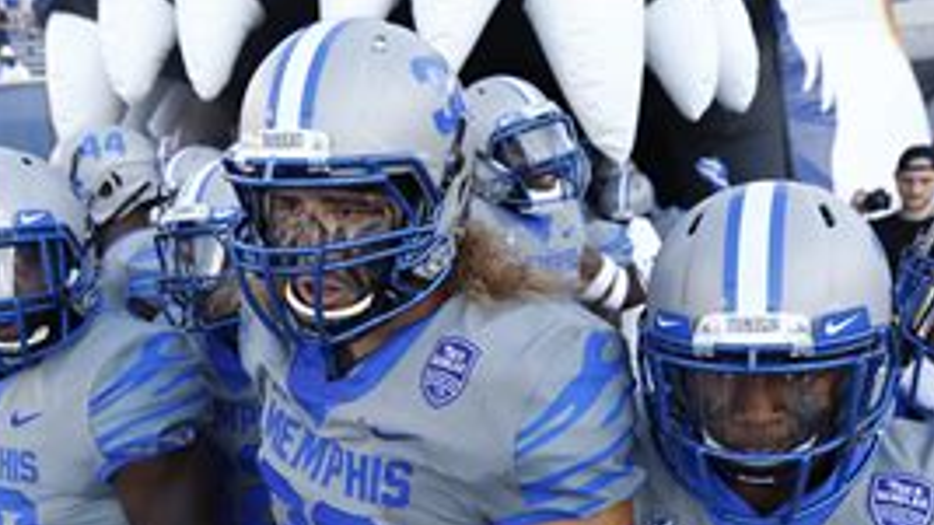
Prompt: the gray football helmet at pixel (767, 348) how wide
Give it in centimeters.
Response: 23.9 cm

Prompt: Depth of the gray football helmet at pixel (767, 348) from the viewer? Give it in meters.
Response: 1.181 m

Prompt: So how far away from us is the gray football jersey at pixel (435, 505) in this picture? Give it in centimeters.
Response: 128.0 cm

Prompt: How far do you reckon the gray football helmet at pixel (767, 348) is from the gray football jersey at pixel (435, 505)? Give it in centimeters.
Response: 36.1 cm

